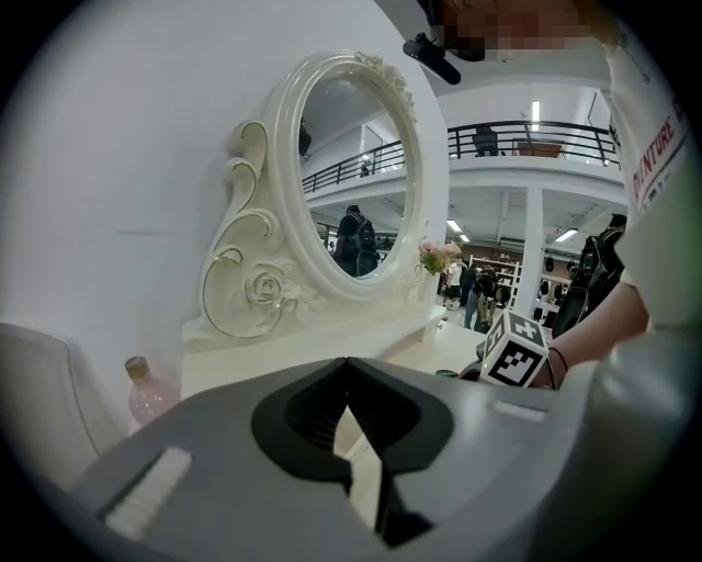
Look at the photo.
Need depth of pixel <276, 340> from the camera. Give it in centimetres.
25.9
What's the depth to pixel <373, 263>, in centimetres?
48.1
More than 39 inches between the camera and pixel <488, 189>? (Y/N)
Y.
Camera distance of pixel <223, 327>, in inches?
7.6
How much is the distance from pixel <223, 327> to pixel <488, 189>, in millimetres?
3458
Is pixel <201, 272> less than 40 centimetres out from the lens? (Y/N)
Y.
